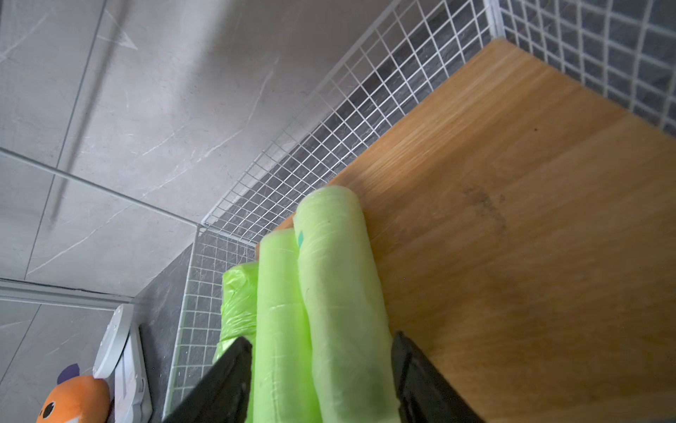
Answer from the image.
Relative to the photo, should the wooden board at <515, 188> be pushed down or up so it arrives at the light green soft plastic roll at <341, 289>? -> Down
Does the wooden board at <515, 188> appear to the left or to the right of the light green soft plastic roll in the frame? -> Right
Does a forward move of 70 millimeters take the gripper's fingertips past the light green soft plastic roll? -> Yep
